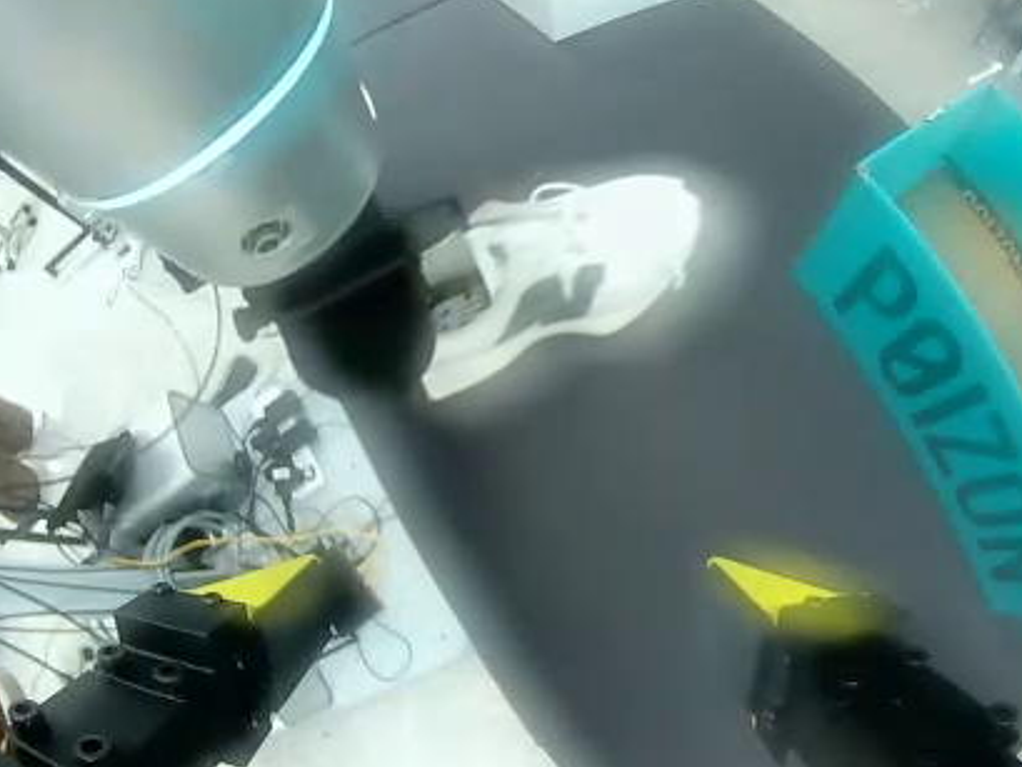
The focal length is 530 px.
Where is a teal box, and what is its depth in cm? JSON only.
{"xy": [945, 346], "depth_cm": 28.2}
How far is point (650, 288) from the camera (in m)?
0.42
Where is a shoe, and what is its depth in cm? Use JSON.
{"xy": [578, 258], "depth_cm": 37.4}
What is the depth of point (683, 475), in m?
0.40
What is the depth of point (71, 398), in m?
1.45
